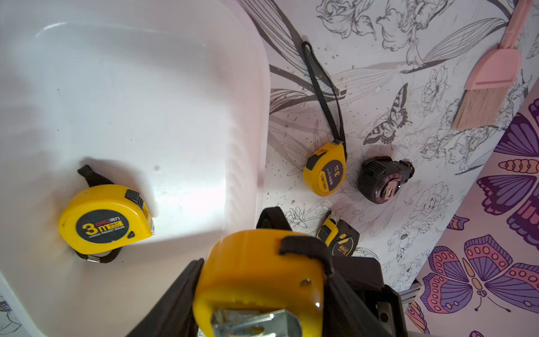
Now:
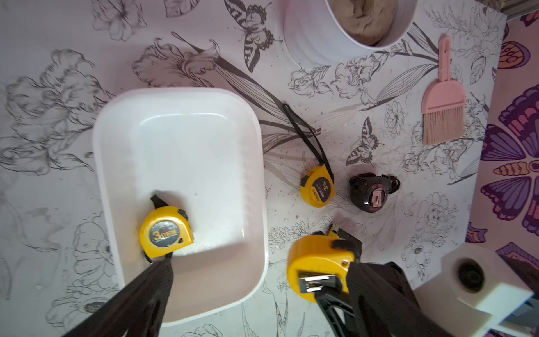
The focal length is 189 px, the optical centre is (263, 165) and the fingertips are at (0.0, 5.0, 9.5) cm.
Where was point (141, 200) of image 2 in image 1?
[61, 173]
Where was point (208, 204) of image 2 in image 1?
[176, 183]
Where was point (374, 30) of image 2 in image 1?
out of view
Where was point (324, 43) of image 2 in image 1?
out of view
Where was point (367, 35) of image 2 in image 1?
out of view
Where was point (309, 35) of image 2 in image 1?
out of view
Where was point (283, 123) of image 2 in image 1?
[298, 75]
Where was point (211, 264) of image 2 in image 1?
[180, 254]
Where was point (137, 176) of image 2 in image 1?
[47, 133]
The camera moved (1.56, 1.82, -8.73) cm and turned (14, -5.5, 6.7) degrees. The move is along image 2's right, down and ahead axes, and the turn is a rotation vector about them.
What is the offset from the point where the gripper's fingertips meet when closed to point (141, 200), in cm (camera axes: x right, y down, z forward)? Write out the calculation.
Match in image 1: (61, 173)
Lens distortion: small
Corrected for the turn = (61, 173) rotated by (-14, 5.5, -6.7) degrees = (92, 240)
Disparity in x = 92 − 141 = -49 px
Pixels from centre = 92 − 263 = -171 px
Depth = (focal length × move right − pixels from centre × move ahead) / disparity = (189 × 1.56 − (-171) × (-8.73)) / (-49) = (294.84 − 1492.83) / (-49) = -1197.99 / (-49) = 24.4 cm
Right of the camera ≈ -15.6 cm
Down from the camera ≈ 4.3 cm
Offset = (right, down, depth) − fingertips = (-15.6, 4.3, 24.4) − (0.0, 5.0, 9.5) = (-15.6, -0.7, 14.9) cm
Is that point where the fingertips would close? no
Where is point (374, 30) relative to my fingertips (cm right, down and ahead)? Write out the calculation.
Match in image 1: out of view, so can't triangulate
Estimated depth ≈ 20.8 cm
Right of the camera ≈ 12.4 cm
Down from the camera ≈ -14.0 cm
Offset = (right, down, depth) − fingertips = (12.4, -14.0, 20.8) − (0.0, 5.0, 9.5) = (12.4, -19.0, 11.3) cm
Is that point where the fingertips would close? no
